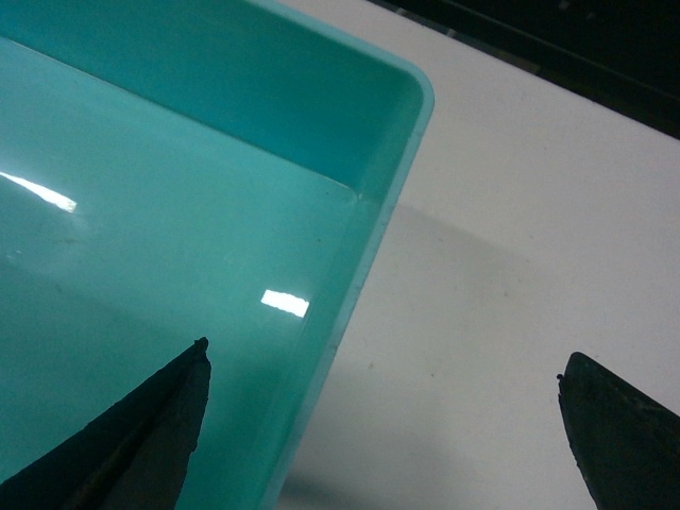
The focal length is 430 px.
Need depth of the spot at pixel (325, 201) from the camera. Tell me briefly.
9.2 in or so.

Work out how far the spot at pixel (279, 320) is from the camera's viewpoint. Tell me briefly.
8.7 in, roughly.

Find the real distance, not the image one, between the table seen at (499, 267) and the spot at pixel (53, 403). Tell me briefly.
I'd say 9.3 in.

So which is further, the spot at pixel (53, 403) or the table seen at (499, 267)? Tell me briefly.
The table seen at (499, 267) is further away.

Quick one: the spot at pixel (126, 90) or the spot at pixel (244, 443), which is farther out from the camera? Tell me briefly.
I'd go with the spot at pixel (126, 90).

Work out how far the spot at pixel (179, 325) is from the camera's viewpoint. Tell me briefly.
I'd say 8.4 in.

